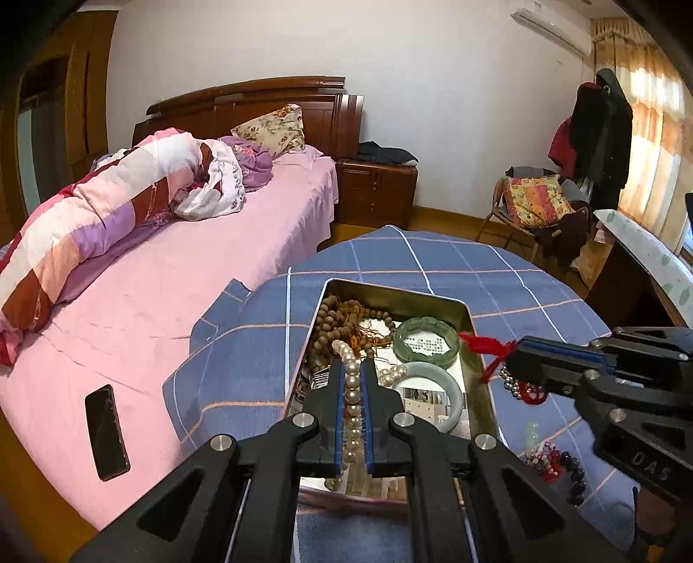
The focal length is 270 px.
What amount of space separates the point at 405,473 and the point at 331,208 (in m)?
1.49

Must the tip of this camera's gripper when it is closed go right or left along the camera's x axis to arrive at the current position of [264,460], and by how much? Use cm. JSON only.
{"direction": "left", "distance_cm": 2.2}

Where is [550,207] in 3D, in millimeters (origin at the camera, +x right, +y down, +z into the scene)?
(1124, -514, 1108)

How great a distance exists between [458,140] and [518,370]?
217.6 centimetres

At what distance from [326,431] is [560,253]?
1.51 meters

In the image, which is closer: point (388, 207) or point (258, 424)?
point (258, 424)

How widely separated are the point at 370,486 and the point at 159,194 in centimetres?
91.8

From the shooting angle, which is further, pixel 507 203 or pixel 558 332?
pixel 507 203

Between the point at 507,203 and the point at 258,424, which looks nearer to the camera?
the point at 258,424

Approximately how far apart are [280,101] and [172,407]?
1.90 meters

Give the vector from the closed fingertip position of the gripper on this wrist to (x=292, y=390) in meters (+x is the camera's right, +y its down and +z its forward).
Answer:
(-0.036, 0.024, 0.032)

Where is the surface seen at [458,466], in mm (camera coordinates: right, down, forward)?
(31, 48, 61)

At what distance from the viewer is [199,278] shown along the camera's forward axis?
0.55 meters

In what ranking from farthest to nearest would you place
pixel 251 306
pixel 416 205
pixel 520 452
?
pixel 416 205, pixel 251 306, pixel 520 452

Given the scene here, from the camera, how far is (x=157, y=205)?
0.67 metres

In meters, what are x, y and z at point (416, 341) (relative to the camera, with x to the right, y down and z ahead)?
(0.071, 0.044, 0.270)

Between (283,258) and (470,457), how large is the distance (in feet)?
2.37

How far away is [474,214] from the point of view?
2.08 metres

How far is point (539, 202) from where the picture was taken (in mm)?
1157

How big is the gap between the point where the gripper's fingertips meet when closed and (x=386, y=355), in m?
0.13

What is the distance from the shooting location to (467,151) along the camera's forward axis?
174.2 centimetres

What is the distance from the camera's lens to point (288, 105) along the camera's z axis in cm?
138.3

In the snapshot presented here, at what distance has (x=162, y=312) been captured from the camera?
0.45 m

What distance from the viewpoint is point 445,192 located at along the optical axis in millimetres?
1990

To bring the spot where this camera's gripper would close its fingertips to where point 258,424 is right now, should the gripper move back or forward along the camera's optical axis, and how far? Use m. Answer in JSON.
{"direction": "forward", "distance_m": 0.049}

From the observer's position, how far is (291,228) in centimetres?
81.5

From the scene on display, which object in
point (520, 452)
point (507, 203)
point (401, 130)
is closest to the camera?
point (520, 452)
